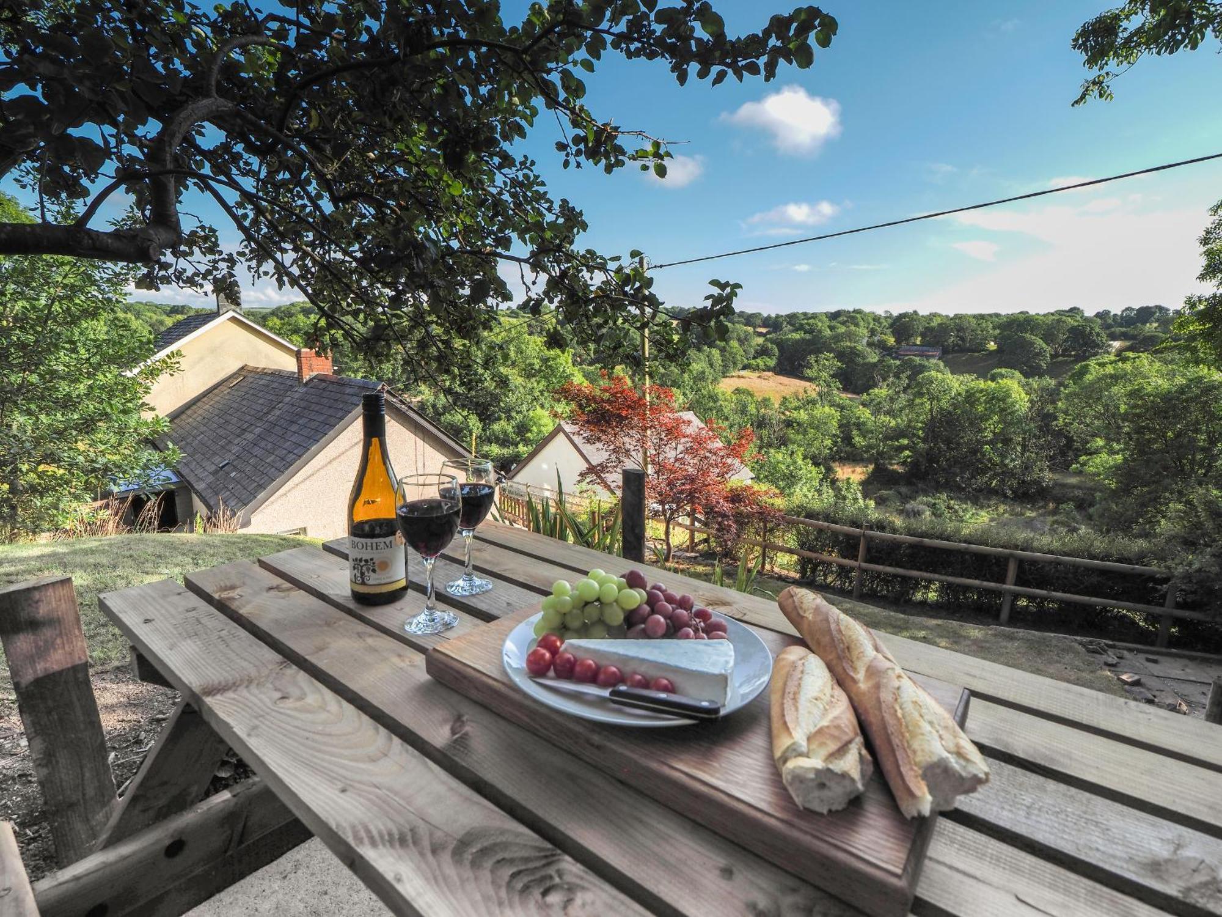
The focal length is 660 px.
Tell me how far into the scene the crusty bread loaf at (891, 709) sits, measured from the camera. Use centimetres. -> 54.8 cm
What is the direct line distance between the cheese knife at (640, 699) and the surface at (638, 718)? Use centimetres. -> 1.8 cm
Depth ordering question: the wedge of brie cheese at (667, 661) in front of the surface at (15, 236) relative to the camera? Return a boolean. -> True
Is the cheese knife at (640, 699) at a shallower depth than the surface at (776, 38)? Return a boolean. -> True
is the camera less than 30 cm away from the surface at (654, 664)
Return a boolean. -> False
